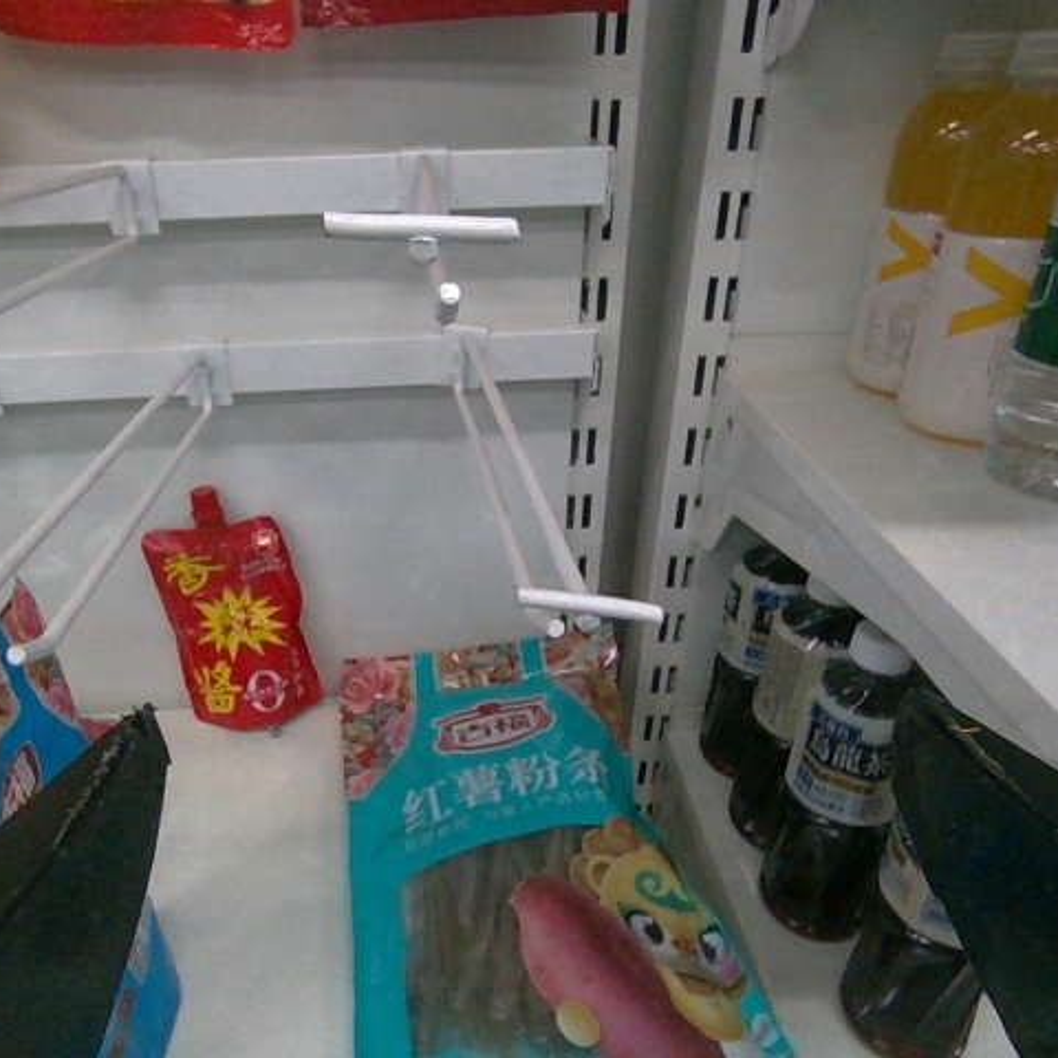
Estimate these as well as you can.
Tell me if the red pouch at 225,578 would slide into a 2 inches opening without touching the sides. no
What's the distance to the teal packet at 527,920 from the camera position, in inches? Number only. 17.2
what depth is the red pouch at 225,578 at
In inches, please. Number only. 23.3
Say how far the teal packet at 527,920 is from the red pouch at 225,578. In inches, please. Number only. 11.6
